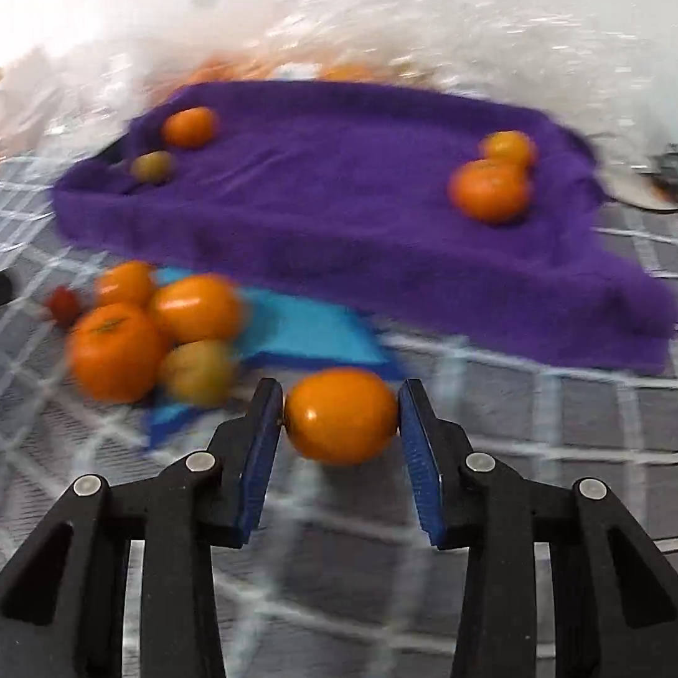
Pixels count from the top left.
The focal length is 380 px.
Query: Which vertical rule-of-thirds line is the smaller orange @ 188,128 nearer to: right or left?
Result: Left.
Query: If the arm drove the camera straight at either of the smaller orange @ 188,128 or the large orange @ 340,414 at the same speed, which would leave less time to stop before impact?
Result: The large orange.
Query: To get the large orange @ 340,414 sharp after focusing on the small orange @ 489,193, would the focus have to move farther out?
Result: No.
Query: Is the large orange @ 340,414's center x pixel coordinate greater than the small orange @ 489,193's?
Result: No.
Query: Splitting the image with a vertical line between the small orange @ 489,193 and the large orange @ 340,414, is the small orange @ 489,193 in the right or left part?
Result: Right.
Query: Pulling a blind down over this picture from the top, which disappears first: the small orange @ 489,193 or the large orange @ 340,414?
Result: The small orange.
